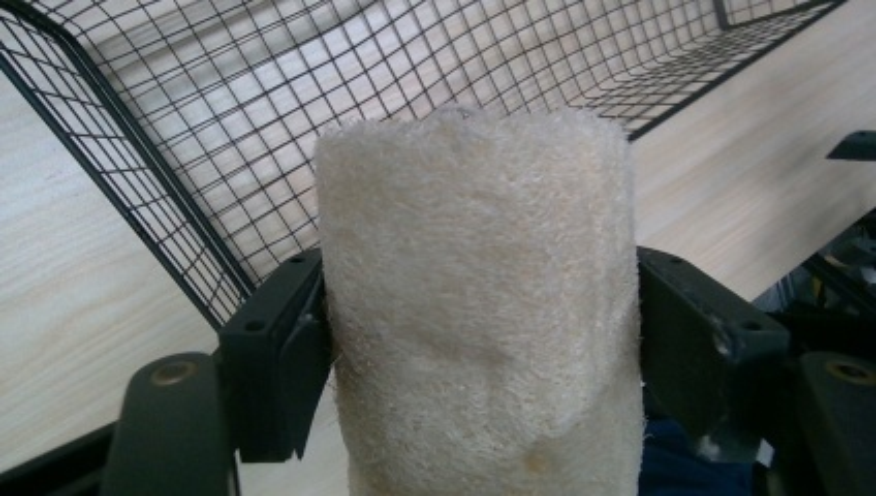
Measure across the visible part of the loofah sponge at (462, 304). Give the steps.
Actual size ≈ 5.7 cm
Endpoints: (331, 309), (637, 299)
Apparent size = √((637 - 331)² + (309 - 299)²) = 306 px
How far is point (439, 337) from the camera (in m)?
0.074
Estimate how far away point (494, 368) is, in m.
0.073
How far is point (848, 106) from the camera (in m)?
0.378
